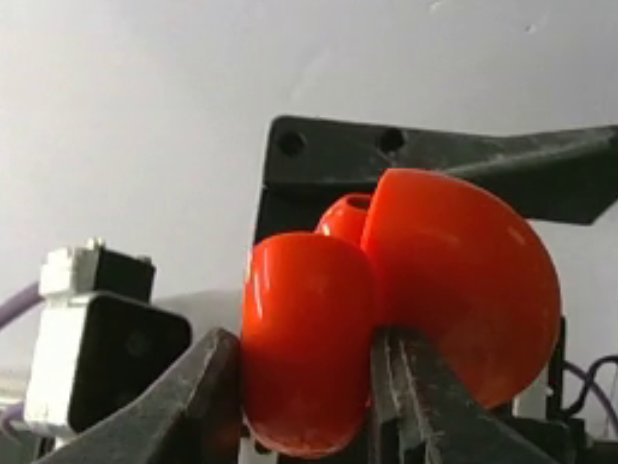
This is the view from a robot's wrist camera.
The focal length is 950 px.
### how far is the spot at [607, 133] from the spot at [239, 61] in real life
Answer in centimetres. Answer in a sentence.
The direct distance between the spot at [239, 61] and the spot at [607, 133] works out to 66.5 cm.

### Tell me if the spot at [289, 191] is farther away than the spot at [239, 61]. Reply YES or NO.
NO.

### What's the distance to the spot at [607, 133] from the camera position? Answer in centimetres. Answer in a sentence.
In camera coordinates, the spot at [607, 133] has a depth of 22.0 cm.

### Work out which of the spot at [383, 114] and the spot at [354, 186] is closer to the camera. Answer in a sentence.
Between the spot at [383, 114] and the spot at [354, 186], the lens is nearest to the spot at [354, 186].

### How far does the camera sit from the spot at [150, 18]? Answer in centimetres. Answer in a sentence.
The camera sees the spot at [150, 18] at a depth of 85.3 cm.

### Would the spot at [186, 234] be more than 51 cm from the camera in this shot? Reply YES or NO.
YES.

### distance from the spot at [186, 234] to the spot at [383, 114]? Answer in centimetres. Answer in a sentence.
The Euclidean distance from the spot at [186, 234] to the spot at [383, 114] measures 24.7 cm.

